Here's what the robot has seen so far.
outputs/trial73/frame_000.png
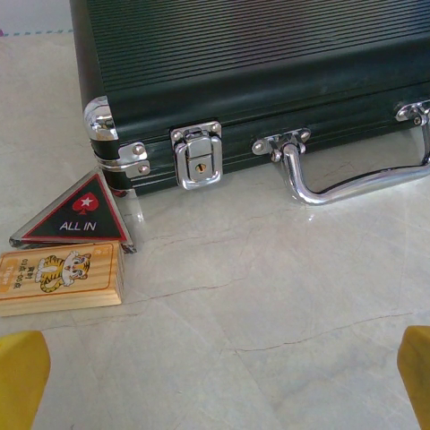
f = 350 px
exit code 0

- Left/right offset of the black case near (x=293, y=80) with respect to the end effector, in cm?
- 3.7 cm right.
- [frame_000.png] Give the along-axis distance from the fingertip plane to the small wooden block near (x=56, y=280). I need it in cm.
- 6.7 cm.
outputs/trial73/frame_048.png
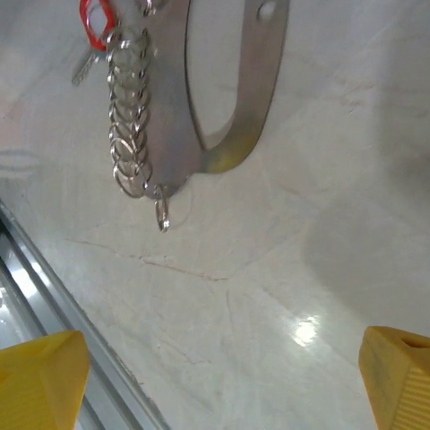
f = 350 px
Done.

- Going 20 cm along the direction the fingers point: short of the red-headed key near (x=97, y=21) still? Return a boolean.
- False
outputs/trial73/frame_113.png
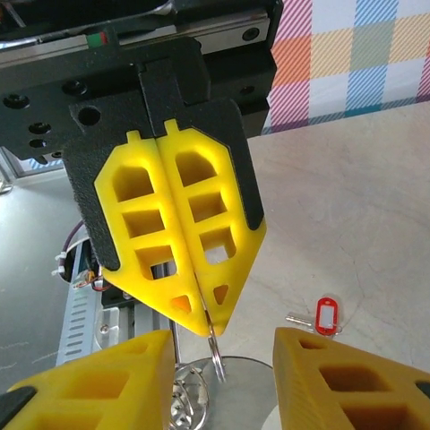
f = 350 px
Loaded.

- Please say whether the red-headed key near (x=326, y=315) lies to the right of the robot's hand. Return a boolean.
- True
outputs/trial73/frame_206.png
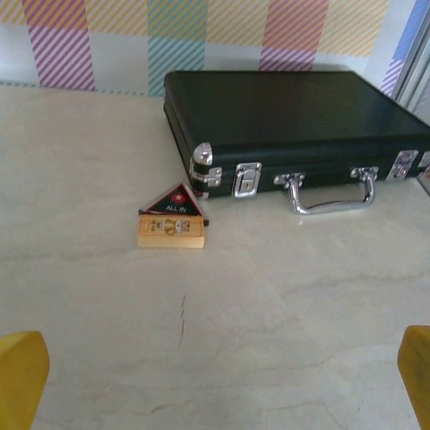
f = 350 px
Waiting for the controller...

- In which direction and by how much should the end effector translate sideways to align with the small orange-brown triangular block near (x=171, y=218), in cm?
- 4.5 cm left.
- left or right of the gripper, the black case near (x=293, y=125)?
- Right.
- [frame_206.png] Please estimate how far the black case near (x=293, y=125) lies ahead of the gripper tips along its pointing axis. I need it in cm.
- 32.2 cm.
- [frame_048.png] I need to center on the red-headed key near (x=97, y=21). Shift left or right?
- Left.
